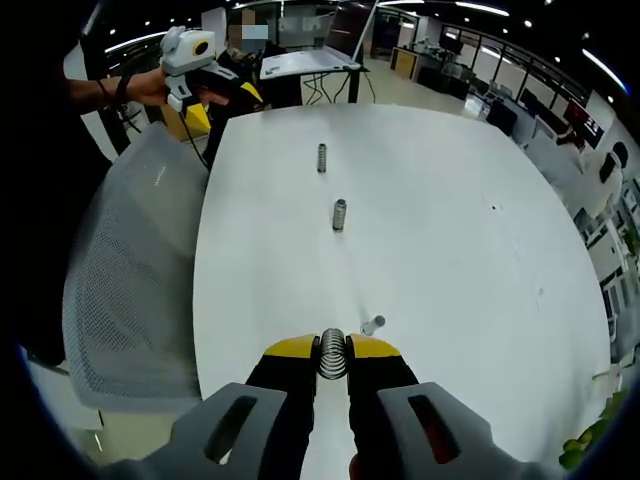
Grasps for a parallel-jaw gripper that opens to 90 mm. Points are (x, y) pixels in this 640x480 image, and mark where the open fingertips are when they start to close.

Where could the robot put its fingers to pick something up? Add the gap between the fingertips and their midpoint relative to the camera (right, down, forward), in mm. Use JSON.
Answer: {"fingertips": [[326, 215], [351, 219]], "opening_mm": 34, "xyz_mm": [15, -36, 285]}

